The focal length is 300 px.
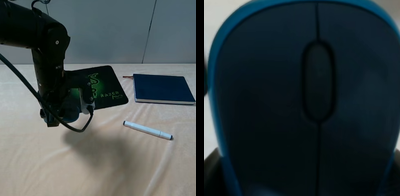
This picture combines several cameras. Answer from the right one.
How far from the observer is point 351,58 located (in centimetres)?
7.9

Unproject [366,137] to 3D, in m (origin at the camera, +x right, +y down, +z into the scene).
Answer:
(0.018, 0.011, 0.083)

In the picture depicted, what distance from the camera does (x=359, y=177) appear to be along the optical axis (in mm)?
85

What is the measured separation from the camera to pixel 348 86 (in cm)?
8.0

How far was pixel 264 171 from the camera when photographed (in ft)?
0.27

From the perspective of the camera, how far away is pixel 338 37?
0.08 meters

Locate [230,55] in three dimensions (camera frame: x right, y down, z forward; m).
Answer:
(-0.018, -0.011, 0.076)

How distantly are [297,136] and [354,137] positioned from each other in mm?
16

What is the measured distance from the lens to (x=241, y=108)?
0.08 meters

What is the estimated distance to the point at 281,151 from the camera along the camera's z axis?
80 mm

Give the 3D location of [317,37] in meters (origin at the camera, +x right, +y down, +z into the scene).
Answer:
(0.004, -0.015, 0.077)

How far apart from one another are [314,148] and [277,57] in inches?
1.04

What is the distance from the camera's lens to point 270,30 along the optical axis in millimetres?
76

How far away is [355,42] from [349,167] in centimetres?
3.4

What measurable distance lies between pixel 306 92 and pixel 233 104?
1.9 centimetres

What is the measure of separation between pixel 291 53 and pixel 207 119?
0.503 ft

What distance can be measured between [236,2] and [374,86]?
114 mm

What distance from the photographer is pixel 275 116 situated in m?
0.08
